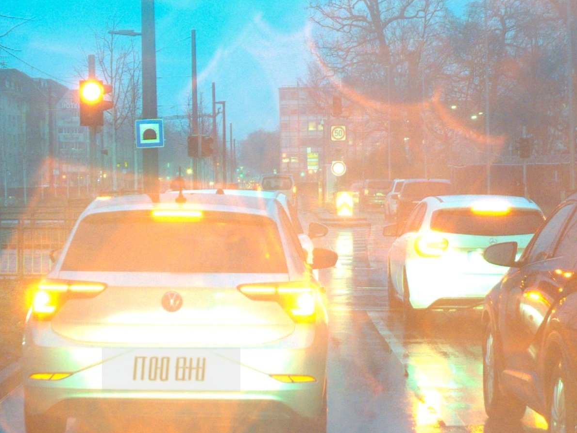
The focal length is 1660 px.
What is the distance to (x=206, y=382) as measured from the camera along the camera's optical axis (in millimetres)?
8816

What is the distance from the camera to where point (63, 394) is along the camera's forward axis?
882cm

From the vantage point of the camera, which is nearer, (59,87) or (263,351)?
(263,351)

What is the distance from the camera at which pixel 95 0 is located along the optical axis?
115 feet

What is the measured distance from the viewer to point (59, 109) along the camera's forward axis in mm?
35387

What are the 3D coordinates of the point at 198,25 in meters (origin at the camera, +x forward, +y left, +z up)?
(35.35, 1.90, 4.02)

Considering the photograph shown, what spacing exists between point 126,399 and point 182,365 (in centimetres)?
35

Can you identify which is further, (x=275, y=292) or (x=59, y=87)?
(x=59, y=87)

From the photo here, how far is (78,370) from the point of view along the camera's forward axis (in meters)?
8.83

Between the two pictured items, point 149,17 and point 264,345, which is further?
point 149,17

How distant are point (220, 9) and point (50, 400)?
27.1 metres

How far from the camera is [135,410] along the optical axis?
876cm

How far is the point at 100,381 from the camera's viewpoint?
883 centimetres

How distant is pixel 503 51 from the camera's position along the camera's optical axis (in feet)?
56.9

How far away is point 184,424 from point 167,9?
27173 millimetres

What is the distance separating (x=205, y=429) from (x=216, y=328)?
0.53 meters

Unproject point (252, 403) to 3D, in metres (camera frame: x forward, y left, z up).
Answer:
(8.79, 0.19, -0.98)

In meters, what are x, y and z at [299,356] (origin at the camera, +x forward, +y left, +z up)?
(8.83, -0.06, -0.74)

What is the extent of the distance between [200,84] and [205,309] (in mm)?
26799

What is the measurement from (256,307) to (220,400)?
0.53 metres

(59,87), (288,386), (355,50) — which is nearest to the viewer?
(288,386)

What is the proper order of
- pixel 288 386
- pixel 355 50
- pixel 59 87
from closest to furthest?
1. pixel 288 386
2. pixel 59 87
3. pixel 355 50

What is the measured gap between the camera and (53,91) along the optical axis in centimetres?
3517
